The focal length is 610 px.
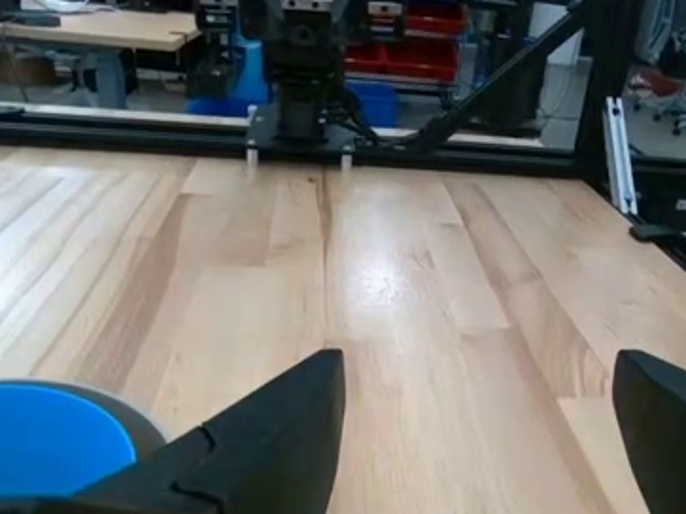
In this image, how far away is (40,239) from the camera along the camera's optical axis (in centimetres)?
52.6

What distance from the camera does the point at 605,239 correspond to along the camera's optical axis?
583 millimetres

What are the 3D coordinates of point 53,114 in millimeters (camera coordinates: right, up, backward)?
(-346, 173, -801)

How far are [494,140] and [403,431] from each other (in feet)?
1.848

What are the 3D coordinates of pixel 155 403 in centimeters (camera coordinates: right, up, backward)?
(-9.9, -7.9, -34.4)

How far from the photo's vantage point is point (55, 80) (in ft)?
11.977

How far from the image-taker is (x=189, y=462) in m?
0.068

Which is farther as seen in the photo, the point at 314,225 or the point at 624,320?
the point at 314,225

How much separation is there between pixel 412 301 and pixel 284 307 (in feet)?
0.309

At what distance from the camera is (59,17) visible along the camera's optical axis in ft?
7.150

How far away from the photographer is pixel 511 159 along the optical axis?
74.7cm

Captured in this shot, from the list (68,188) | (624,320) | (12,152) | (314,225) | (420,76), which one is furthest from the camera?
(420,76)

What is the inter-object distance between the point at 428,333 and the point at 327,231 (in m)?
0.182

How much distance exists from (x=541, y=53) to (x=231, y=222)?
0.416 meters

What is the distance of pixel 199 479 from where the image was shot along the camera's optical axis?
6.5cm

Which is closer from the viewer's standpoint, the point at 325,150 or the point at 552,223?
the point at 552,223

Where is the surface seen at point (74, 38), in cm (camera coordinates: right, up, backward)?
(-80.3, 66.2, -199.9)

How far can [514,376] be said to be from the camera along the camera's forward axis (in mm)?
375

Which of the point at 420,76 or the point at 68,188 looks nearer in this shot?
the point at 68,188

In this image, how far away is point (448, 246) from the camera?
548 millimetres

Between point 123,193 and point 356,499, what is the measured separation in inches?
17.06

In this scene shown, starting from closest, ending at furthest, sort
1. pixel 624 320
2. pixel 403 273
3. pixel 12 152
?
pixel 624 320 < pixel 403 273 < pixel 12 152

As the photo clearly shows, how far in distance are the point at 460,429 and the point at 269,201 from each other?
359mm
